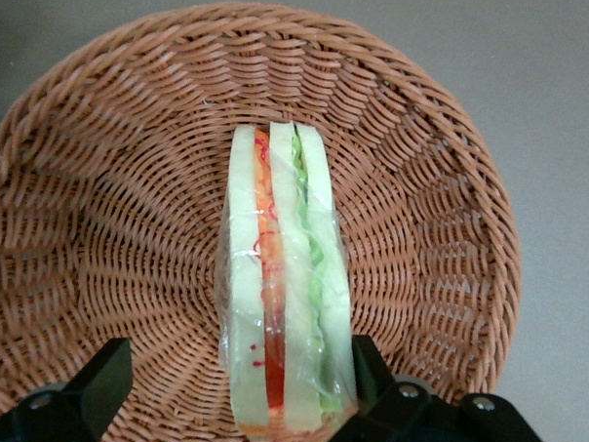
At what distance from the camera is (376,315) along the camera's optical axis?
0.24m

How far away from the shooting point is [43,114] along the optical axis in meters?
0.18

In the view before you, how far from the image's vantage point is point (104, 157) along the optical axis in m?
0.22

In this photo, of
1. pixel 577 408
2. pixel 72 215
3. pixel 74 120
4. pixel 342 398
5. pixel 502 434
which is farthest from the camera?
pixel 577 408

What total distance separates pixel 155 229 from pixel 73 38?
125 mm

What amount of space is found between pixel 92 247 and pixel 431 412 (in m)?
0.21

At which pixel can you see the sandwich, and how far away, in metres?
(286, 290), 0.144 metres

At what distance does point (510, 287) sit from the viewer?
0.20m

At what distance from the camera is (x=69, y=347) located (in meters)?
0.23

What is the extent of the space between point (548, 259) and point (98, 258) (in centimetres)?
29.9

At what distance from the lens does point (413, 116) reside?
196mm

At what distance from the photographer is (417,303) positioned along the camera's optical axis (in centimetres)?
24.2

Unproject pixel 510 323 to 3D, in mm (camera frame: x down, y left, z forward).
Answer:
(55, -116, 200)

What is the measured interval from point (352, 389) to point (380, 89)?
144 mm

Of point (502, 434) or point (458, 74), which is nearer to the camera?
point (502, 434)

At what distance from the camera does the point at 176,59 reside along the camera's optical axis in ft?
0.63

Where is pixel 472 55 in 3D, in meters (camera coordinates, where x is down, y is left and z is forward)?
(-0.107, -0.115, 0.244)

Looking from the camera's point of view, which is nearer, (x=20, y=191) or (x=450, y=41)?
(x=20, y=191)
